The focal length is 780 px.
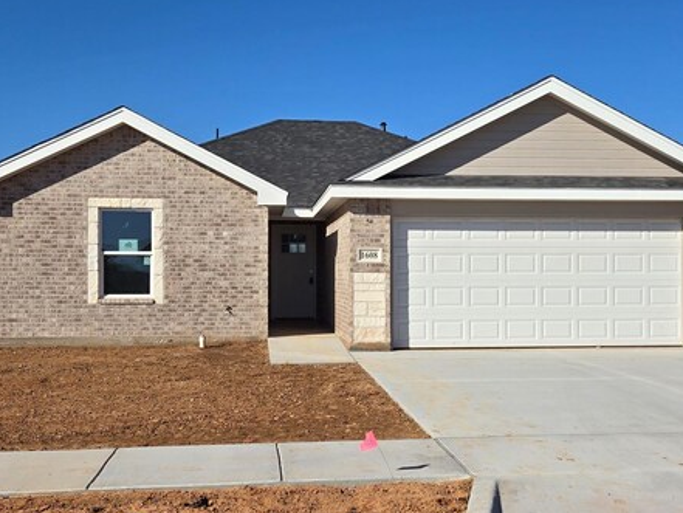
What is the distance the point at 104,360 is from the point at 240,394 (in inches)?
177

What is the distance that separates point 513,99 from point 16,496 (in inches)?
447

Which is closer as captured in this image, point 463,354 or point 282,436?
point 282,436

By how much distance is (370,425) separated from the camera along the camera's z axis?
8.11 m

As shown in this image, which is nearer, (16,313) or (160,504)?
(160,504)

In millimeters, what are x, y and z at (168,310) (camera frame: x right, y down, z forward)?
(-3424, 1076, 15632)

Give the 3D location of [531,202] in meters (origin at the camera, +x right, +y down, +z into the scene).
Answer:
(3.57, -1.02, 14.51)

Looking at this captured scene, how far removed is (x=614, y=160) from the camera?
15024 mm

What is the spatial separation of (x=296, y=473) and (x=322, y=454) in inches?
25.3

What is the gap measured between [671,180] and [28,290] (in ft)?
41.4

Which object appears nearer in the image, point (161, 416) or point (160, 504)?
point (160, 504)

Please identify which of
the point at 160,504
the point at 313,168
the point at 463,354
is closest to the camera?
the point at 160,504

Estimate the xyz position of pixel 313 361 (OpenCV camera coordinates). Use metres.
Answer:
(-0.46, 1.74, 12.89)

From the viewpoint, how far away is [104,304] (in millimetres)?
15501

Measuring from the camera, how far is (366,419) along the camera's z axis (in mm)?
8437

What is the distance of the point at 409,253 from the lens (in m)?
14.5

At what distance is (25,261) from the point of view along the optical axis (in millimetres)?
15363

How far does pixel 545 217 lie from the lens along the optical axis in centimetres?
1464

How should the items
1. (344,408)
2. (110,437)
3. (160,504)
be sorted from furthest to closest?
(344,408) > (110,437) > (160,504)

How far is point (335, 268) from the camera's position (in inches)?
684

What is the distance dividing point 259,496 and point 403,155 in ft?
31.2

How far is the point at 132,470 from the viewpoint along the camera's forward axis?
21.0ft

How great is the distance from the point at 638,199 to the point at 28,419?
10806 millimetres
